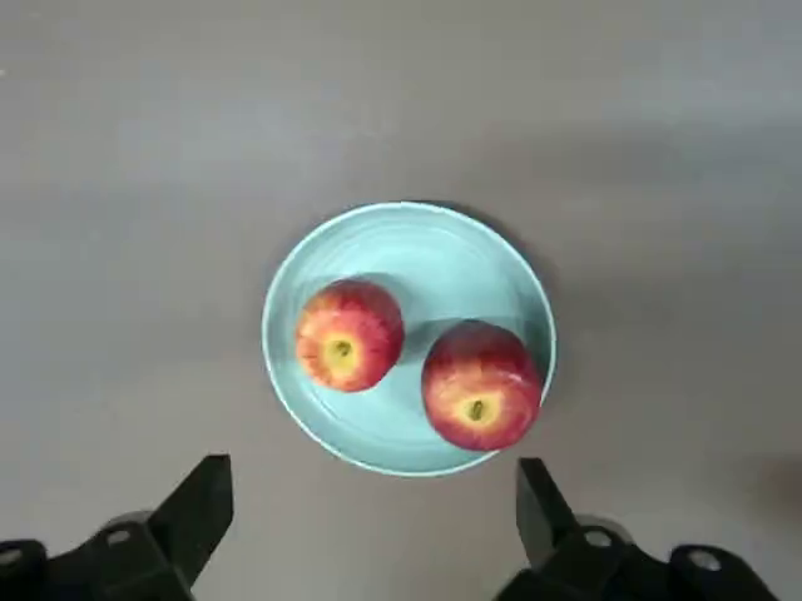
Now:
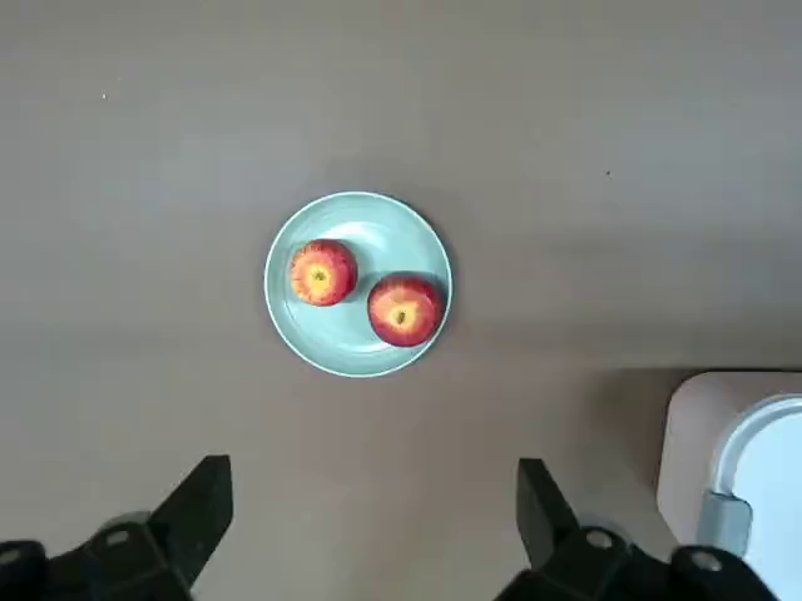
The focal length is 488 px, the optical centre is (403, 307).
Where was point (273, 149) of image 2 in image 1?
[260, 138]
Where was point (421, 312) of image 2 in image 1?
[510, 405]
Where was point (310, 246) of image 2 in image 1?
[325, 298]
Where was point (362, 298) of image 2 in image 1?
[413, 361]
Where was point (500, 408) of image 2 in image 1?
[623, 505]
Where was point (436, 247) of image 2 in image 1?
[528, 279]
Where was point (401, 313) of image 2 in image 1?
[477, 404]
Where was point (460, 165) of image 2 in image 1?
[564, 144]
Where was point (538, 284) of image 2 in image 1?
[691, 329]
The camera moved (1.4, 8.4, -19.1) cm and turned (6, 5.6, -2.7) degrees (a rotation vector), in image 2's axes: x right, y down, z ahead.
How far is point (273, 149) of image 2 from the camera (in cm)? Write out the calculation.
Same point in image 1: (260, 138)
Lens distortion: small
Without the rotation = (260, 138) rotated by (-6, -5.6, 2.7) degrees = (219, 181)
Shift in x = 219 - 273 = -54 px
Pixels from centre = 219 - 403 = -184 px
Depth = (focal length * move right - pixels from centre * move ahead) / shift = (488 * 1.4 - (-184) * (-19.1)) / (-54) = (683.2 - 3514.4) / (-54) = -2831.2 / (-54) = 52.4 cm
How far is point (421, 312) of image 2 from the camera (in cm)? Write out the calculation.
Same point in image 1: (510, 405)
Lens distortion: small
Without the rotation = (510, 405) rotated by (-6, -5.6, 2.7) degrees = (457, 461)
Shift in y = 461 - 312 = 149 px
Pixels from centre = 461 - 307 = 154 px
Depth = (focal length * move down - pixels from centre * move ahead) / shift = (488 * 8.4 - 154 * (-19.1)) / 149 = (4099.2 - (-2941.4)) / 149 = 7040.6 / 149 = 47.3 cm
